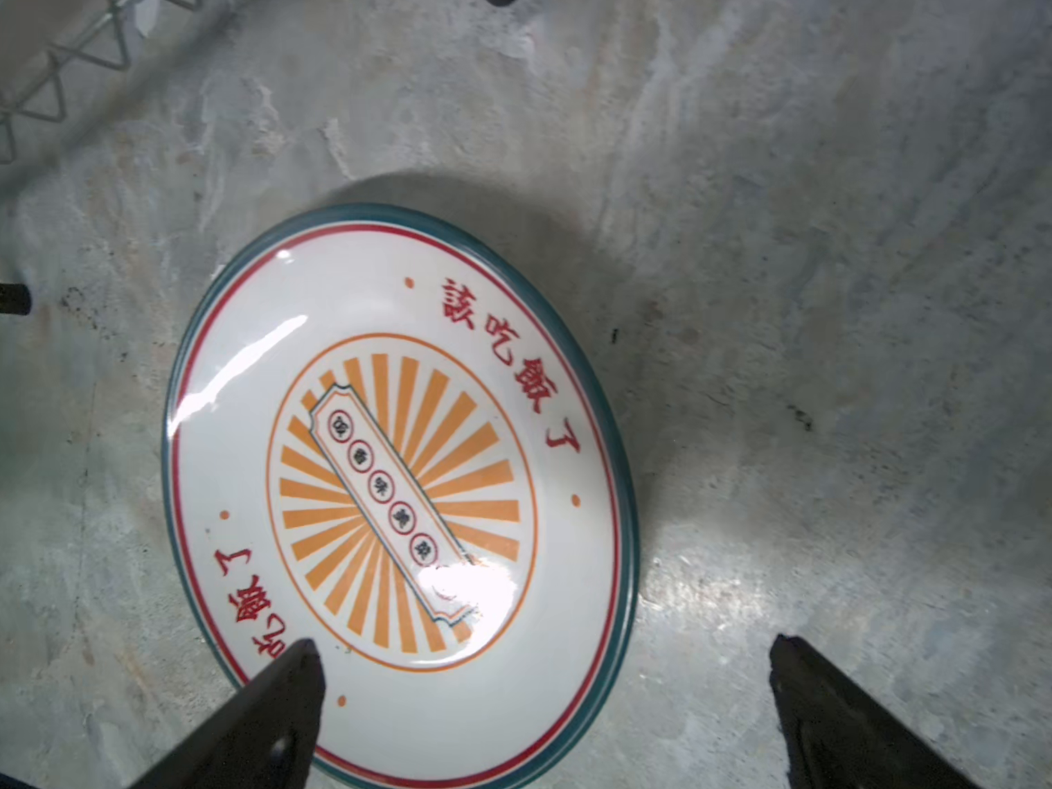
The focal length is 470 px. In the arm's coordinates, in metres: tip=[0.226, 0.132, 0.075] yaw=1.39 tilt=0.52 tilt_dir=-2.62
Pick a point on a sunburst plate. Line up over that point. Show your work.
Sunburst plate: pixel (399, 492)
Where the gripper would land: (598, 559)
Offset right in the image ≈ -0.083 m
Offset up in the image ≈ 0.008 m
Image right, in the arm's axes = (cos(yaw), sin(yaw)) = (cos(1.39), sin(1.39)) = (0.180, 0.984)
Image up, in the arm's axes = (-sin(yaw), cos(yaw)) = (-0.984, 0.180)
Move = offset right × image right + offset up × image up = -0.083 × (0.180, 0.984) + 0.008 × (-0.984, 0.180) = (-0.023, -0.080) m
Target = tip + move = (0.226, 0.132) + (-0.023, -0.080) = (0.203, 0.052) m
Distance to move = √((-0.023)² + (-0.080)²) = 0.083 m
Lined up before moving (within 0.02 m)? 0.083 ≥ 0.02, so no
